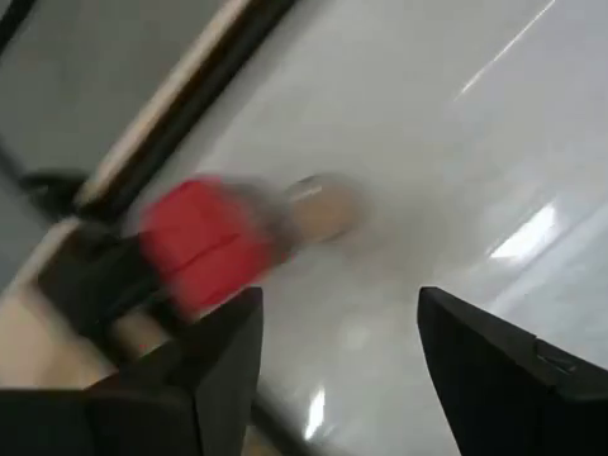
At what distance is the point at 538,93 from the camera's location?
0.837ft

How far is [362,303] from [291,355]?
0.07 metres

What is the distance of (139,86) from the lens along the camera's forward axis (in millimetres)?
324

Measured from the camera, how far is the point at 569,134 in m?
0.25

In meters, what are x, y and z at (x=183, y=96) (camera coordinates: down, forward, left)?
(-0.095, 0.299, 0.088)

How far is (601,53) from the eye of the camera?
0.808 feet

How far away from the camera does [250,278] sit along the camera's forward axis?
0.719 feet

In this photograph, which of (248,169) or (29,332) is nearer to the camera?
(248,169)

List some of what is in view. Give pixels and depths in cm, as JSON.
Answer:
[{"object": "blurred red box", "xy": [194, 247], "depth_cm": 21.9}]

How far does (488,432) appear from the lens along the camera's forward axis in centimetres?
7.3

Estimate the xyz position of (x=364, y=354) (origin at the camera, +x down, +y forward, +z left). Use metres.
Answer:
(0.091, 0.294, -0.043)

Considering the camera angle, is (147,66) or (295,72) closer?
(295,72)

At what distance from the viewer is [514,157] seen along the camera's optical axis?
0.26 m

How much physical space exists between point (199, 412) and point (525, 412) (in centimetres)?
5.0

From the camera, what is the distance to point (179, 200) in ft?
0.72

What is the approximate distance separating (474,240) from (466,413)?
0.684 feet

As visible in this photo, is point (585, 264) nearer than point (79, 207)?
Yes

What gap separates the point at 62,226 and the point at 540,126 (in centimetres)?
34.0
